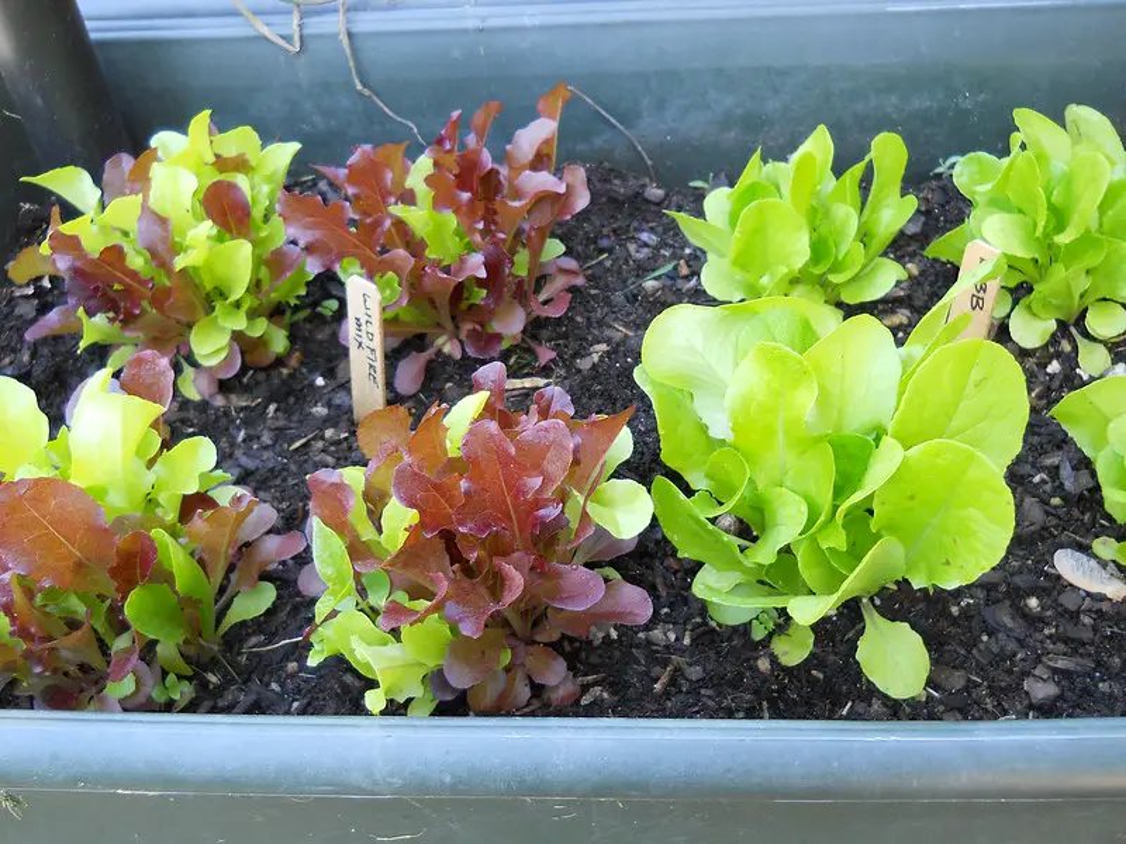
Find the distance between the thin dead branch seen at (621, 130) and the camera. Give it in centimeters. Roughly 101.2 cm
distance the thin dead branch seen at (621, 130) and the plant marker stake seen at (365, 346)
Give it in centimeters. Roughly 27.8 cm
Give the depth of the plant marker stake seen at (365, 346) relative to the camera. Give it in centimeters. Roughly 82.4 cm
